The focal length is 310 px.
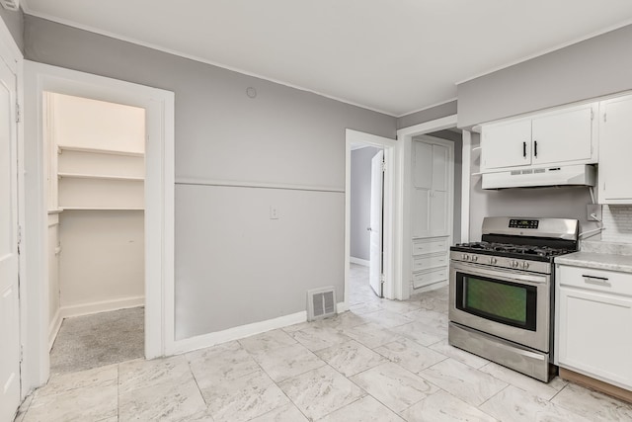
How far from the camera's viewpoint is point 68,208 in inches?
128

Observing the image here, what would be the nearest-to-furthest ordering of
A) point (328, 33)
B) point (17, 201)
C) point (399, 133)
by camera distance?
point (17, 201) < point (328, 33) < point (399, 133)

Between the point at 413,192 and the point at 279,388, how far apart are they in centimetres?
319

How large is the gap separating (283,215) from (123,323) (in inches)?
80.9

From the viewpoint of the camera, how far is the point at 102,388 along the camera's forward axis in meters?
2.15

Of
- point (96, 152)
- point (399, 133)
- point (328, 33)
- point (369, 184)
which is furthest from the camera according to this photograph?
point (369, 184)

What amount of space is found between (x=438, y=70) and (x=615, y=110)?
1.33m

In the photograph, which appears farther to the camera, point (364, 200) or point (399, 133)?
point (364, 200)

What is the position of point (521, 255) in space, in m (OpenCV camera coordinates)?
(1.59, 0.34, 2.40)

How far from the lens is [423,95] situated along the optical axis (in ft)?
11.5

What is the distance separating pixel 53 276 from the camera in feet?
10.1

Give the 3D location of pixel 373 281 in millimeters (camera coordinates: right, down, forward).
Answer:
(868, 1053, 4664)

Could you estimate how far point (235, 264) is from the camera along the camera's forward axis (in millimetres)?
2957

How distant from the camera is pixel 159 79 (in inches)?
100

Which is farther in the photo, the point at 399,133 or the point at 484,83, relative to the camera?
the point at 399,133

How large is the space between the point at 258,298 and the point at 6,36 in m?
2.56

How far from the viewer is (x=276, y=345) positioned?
111 inches

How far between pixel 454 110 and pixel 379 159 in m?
1.16

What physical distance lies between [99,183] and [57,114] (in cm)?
80

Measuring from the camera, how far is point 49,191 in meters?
2.96

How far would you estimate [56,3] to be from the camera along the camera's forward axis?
6.49 feet

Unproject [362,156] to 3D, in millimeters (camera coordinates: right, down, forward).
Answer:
(1022, -1184, 6770)

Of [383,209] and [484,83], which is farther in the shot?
[383,209]
